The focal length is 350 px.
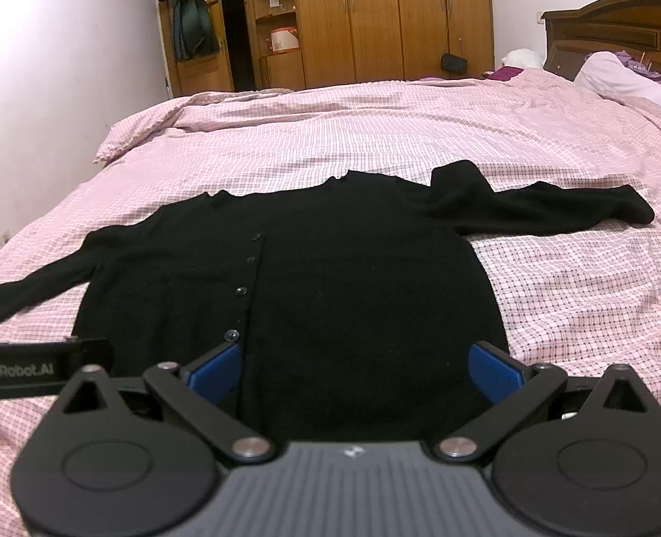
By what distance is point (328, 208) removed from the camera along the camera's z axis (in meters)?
0.45

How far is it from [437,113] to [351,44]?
212.0 centimetres

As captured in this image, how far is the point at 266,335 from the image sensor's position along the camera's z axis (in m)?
0.28

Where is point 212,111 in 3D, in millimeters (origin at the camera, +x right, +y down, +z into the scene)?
(-410, -532, 1070)

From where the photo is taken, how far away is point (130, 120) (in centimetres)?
107.8

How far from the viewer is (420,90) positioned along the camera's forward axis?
1.11 meters

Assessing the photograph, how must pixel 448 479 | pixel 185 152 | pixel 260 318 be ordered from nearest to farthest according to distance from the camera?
1. pixel 448 479
2. pixel 260 318
3. pixel 185 152

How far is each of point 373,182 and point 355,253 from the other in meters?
0.18

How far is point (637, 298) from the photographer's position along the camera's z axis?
0.24 meters

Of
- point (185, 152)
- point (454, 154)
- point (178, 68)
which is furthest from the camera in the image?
point (178, 68)

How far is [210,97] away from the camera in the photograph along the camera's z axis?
3.867ft

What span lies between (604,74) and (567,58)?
1.522 ft

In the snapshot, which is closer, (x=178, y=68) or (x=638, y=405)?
(x=638, y=405)

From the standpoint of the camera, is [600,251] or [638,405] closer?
[638,405]

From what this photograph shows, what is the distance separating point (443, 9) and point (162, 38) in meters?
2.71

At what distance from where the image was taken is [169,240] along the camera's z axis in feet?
1.44

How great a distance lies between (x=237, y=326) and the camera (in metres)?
0.29

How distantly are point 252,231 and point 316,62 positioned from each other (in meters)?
2.70

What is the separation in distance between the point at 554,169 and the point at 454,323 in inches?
15.23

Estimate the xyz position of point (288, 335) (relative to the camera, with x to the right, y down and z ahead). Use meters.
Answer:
(-0.033, 0.053, 0.276)

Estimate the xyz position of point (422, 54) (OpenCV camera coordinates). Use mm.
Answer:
(738, -1800, 2489)

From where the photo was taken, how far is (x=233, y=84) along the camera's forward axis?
291.1cm

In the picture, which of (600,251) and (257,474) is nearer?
(257,474)
